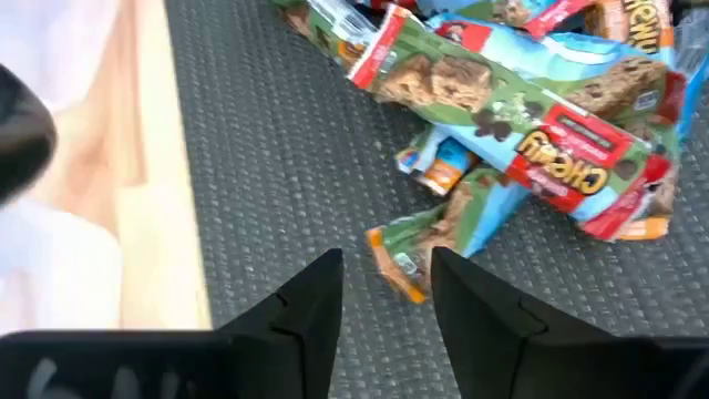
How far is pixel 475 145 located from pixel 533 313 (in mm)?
98

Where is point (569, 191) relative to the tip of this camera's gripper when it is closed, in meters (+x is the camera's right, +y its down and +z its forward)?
(0.072, -0.024, 0.028)

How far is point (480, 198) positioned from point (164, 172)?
0.599ft

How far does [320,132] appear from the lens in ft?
0.69

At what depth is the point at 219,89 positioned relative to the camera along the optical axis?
0.23m

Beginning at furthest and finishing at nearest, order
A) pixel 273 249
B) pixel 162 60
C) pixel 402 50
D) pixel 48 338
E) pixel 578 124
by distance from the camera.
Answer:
pixel 162 60 → pixel 273 249 → pixel 402 50 → pixel 578 124 → pixel 48 338

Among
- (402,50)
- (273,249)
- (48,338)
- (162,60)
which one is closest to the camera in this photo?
(48,338)

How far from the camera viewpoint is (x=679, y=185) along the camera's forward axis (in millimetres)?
177

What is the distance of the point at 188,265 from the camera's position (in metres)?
0.20

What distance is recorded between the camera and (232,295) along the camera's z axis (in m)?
0.19

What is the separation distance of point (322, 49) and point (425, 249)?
0.451ft

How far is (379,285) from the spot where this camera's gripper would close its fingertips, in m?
0.08

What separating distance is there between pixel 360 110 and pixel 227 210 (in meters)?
0.10

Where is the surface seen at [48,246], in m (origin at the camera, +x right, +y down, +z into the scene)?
(-0.184, 0.026, 0.212)

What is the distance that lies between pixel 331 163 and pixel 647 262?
0.17 metres

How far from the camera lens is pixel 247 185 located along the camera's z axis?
207 mm

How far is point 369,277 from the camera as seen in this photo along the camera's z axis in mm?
185

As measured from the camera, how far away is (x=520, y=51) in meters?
0.15

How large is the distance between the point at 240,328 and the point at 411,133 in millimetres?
162

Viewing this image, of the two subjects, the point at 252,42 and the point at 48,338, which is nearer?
the point at 48,338

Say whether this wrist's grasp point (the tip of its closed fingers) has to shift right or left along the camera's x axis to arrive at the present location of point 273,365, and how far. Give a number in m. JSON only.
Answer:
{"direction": "left", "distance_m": 0.021}

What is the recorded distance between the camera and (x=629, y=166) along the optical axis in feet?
0.43

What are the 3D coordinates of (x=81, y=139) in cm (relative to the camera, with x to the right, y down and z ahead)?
(-18.0, -4.2, 23.2)

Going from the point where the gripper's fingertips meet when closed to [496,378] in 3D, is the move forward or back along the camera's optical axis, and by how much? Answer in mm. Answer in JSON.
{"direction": "back", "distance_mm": 42}

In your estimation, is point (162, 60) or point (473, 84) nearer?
point (473, 84)

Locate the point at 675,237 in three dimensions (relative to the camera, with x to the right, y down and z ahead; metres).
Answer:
(0.153, 0.017, 0.171)

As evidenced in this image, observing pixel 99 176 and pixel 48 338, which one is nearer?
pixel 48 338
